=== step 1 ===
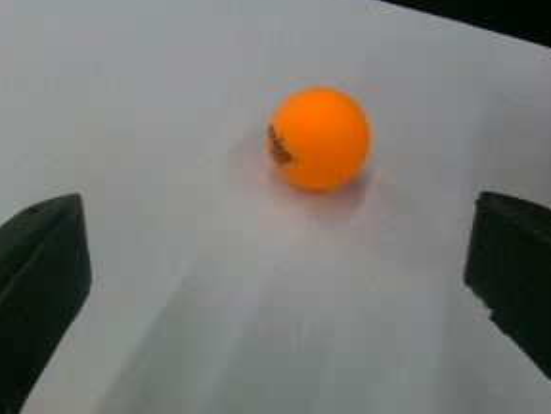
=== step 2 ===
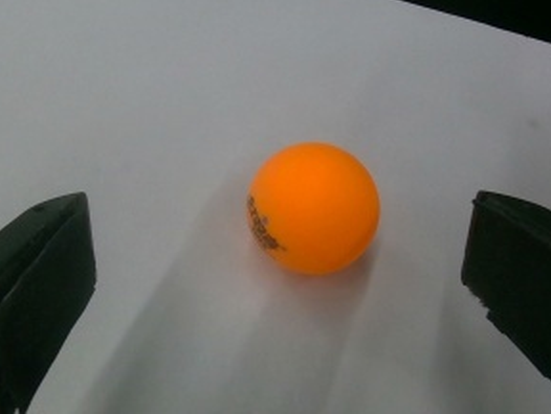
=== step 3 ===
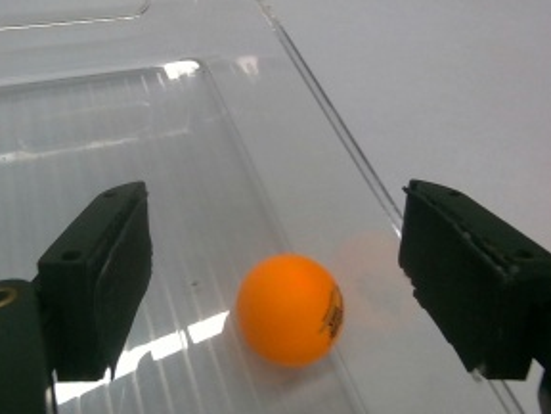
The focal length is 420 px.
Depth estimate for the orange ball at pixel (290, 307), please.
0.140 m
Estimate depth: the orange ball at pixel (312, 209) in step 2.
0.112 m
